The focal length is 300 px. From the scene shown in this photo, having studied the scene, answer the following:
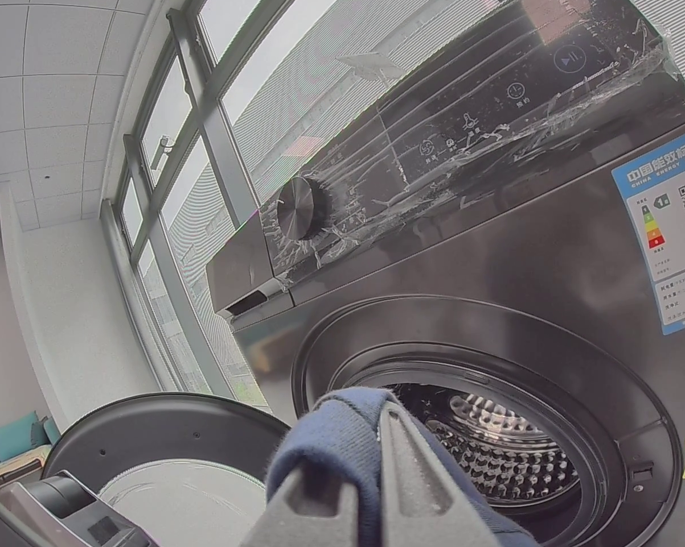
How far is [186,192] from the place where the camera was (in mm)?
2059

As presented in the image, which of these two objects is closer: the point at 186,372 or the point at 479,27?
the point at 479,27

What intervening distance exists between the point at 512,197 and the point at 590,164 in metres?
0.05

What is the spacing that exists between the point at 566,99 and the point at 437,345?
7.98 inches

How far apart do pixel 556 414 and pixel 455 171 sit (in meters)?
0.20

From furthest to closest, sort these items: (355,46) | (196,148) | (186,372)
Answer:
(186,372)
(196,148)
(355,46)

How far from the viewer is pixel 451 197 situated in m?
0.18

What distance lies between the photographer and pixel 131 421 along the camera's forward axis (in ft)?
1.01

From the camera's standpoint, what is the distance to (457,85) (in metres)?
0.16

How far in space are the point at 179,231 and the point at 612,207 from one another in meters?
2.69

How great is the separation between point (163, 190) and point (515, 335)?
2.76 meters

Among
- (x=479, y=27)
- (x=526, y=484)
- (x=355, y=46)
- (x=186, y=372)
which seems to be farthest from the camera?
(x=186, y=372)

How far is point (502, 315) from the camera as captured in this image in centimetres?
19.2

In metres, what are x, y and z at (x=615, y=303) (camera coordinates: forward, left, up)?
(0.138, -0.166, -0.023)

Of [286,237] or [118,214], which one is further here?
[118,214]

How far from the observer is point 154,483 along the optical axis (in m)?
0.30

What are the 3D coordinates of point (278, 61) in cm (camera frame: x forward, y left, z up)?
(121.8, 32.8, 103.0)

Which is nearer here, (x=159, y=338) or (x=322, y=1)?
(x=322, y=1)

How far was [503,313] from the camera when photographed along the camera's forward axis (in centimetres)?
19.1

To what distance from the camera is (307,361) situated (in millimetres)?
363

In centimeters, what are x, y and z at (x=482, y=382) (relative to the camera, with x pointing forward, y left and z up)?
(21.9, -11.2, -9.0)

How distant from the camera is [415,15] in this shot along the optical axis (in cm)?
77.8

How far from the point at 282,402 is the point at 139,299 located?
3.80 m
